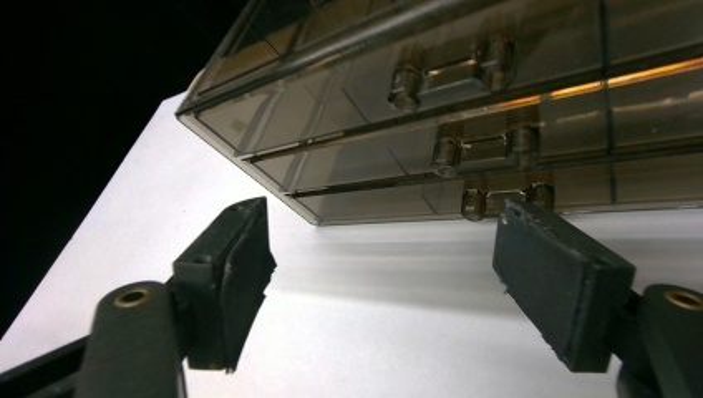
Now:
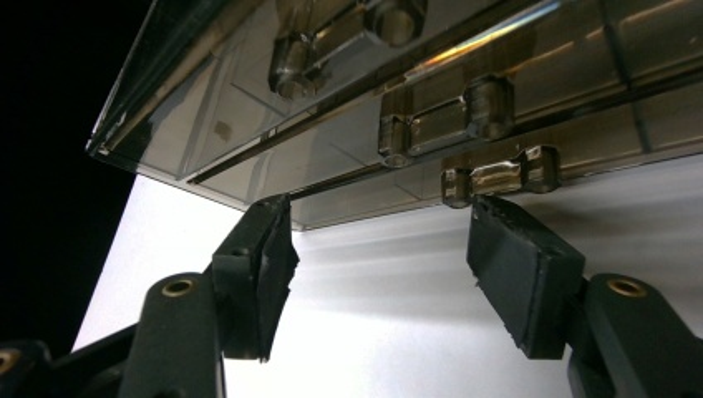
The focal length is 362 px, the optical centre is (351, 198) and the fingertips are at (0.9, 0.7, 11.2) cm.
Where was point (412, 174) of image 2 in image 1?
[434, 190]
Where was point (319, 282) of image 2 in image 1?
[329, 271]
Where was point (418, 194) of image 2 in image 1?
[435, 208]
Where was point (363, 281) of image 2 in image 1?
[375, 273]
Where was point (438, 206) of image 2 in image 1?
[452, 220]
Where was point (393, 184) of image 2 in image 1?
[419, 196]
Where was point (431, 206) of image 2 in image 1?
[444, 220]
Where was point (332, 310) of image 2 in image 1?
[340, 296]
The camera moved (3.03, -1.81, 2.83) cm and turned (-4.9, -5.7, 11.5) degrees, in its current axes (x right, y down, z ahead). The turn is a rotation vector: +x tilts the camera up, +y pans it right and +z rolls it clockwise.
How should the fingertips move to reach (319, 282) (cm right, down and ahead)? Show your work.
Match in image 1: (329, 271)
Lens distortion: small
Corrected for the turn = (329, 271) rotated by (4.9, 5.7, -11.5) degrees = (377, 239)
Disparity in x = 377 - 319 = 58 px
Pixels from centre = 377 - 351 = 26 px
Depth = (focal length · move right - pixels from centre · move ahead) / disparity = (362 · 3.03 - 26 · 2.83) / 58 = (1096.86 - 73.58) / 58 = 1023.28 / 58 = 17.6 cm
Right of the camera = (x - centre x) · depth / focal length = (319 - 351) · 17.6 / 362 = -1.6 cm
Down from the camera = (y - centre y) · depth / focal length = (282 - 198) · 17.6 / 362 = 4.1 cm
From the fingertips = (right, down, depth) - fingertips = (-1.6, 4.1, 17.6) - (0.9, 0.7, 11.2) = (-2.5, 3.4, 6.4) cm
Between the fingers? no
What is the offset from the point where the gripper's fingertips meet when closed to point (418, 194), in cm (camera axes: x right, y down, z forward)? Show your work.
Match in image 1: (435, 208)
Lens distortion: small
Corrected for the turn = (435, 208) rotated by (4.9, 5.7, -11.5) degrees = (471, 156)
Disparity in x = 471 - 418 = 53 px
Pixels from centre = 471 - 351 = 120 px
Depth = (focal length · move right - pixels from centre · move ahead) / disparity = (362 · 3.03 - 120 · 2.83) / 53 = (1096.86 - 339.6) / 53 = 757.26 / 53 = 14.3 cm
Right of the camera = (x - centre x) · depth / focal length = (418 - 351) · 14.3 / 362 = 2.6 cm
Down from the camera = (y - centre y) · depth / focal length = (194 - 198) · 14.3 / 362 = -0.2 cm
From the fingertips = (right, down, depth) - fingertips = (2.6, -0.2, 14.3) - (0.9, 0.7, 11.2) = (1.7, -0.9, 3.1) cm
Between the fingers? no
